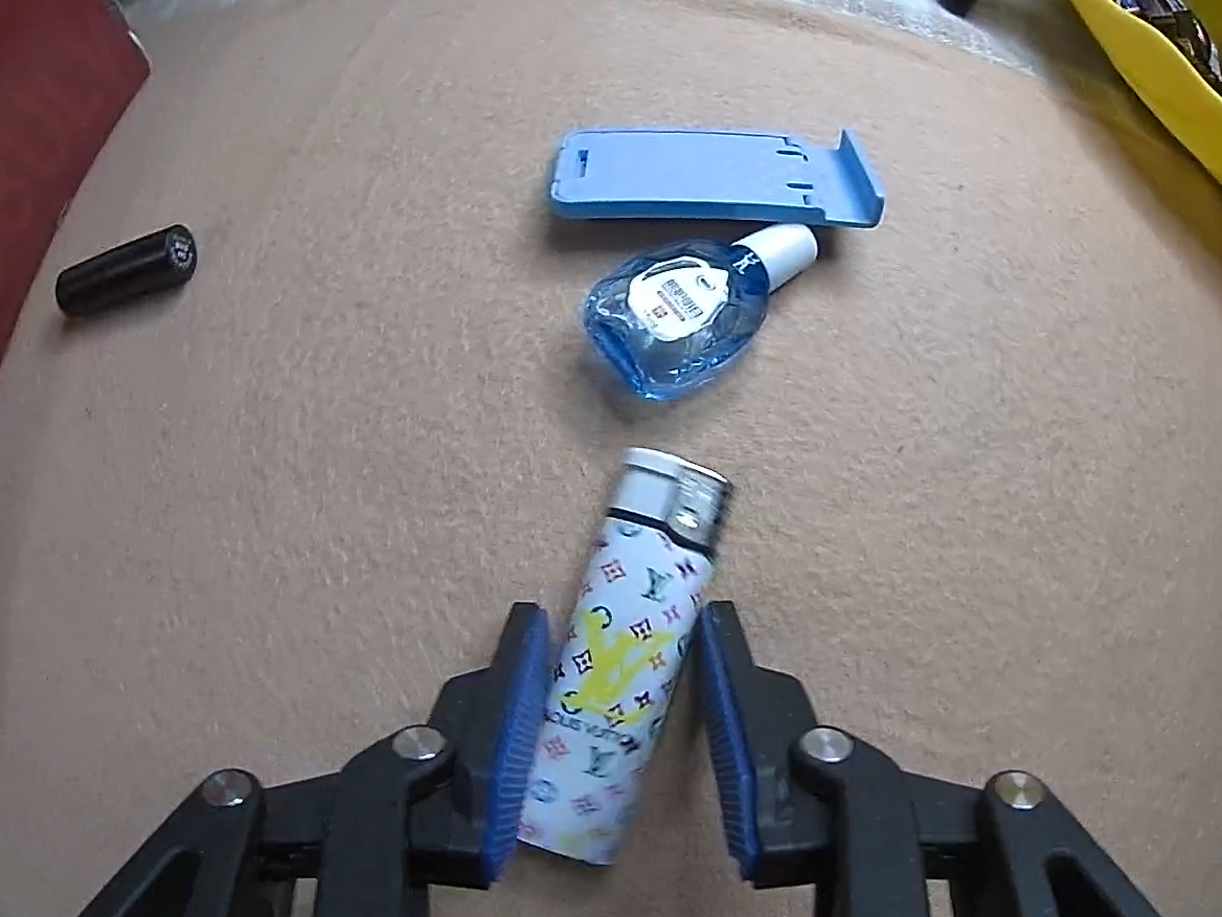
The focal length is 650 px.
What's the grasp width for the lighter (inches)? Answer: roughly 0.9 in
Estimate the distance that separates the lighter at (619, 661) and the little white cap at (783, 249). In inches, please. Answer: roughly 3.7 in
